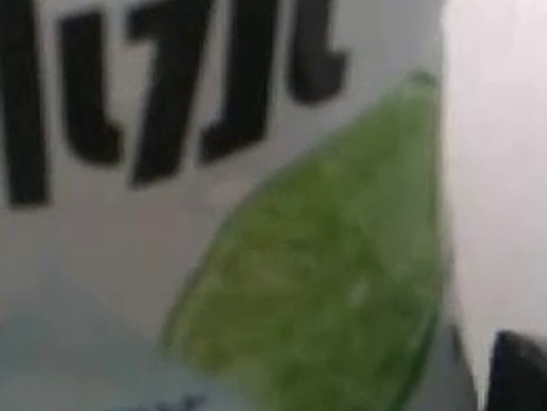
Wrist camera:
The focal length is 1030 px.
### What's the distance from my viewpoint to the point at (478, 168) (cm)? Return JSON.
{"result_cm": 19.5}

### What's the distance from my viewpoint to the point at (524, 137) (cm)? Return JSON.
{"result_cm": 20.1}

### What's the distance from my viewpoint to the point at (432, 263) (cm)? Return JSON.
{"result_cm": 10.5}

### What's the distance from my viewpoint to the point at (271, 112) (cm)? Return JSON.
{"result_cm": 7.3}

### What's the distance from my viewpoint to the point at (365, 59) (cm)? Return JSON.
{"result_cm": 7.7}

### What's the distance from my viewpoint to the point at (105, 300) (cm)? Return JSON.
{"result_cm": 7.8}

